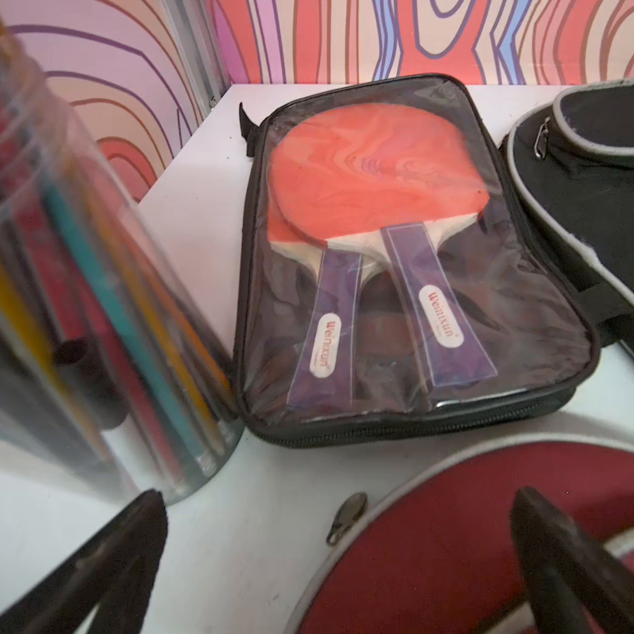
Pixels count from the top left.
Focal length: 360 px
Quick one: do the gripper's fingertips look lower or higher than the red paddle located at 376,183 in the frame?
Lower.
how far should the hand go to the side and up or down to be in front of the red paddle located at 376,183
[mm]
Right 29 mm and up 52 mm.
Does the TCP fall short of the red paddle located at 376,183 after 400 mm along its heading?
No.
